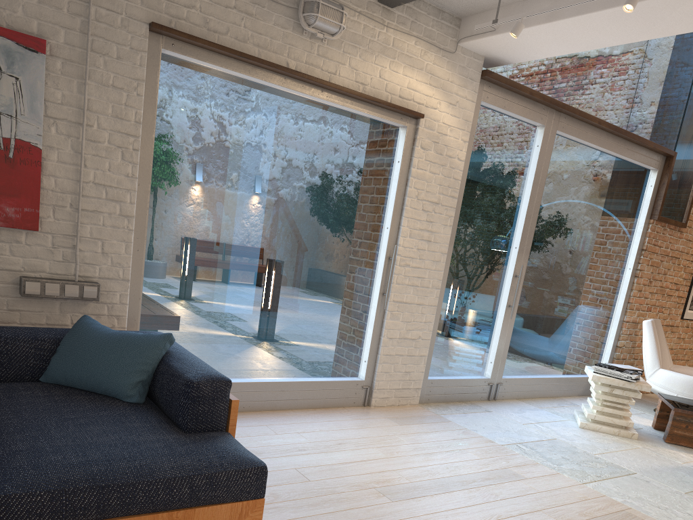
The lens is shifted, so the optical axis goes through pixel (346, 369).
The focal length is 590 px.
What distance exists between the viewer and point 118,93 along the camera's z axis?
3248 millimetres

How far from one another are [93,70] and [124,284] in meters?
1.16

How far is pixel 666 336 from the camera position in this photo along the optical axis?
7412 mm

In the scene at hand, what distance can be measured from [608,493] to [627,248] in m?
3.76

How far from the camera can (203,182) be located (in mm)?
3736

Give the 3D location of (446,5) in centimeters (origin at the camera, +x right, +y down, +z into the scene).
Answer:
(72, -260, 421)

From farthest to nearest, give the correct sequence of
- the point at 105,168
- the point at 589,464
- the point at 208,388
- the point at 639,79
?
the point at 639,79 > the point at 589,464 > the point at 105,168 > the point at 208,388

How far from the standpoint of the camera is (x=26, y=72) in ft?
9.73

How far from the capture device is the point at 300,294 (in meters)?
4.36

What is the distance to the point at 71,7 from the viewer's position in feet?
9.92

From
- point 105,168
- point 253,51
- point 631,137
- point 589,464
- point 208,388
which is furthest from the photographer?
point 631,137

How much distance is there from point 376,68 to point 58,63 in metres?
2.06

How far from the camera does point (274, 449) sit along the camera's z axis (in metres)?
3.66

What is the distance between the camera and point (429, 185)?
464 cm

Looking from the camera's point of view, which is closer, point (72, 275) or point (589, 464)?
point (72, 275)

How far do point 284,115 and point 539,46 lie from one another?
1910 millimetres

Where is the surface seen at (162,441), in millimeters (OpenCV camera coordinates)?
(-752, 292, 2405)

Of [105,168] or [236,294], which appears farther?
[236,294]

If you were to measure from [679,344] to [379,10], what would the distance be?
232 inches

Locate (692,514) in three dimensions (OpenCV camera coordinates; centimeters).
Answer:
(217, 91, 370)

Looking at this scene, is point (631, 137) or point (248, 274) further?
point (631, 137)

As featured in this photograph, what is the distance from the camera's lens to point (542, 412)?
5.68 meters

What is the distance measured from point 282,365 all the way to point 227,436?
1.83m
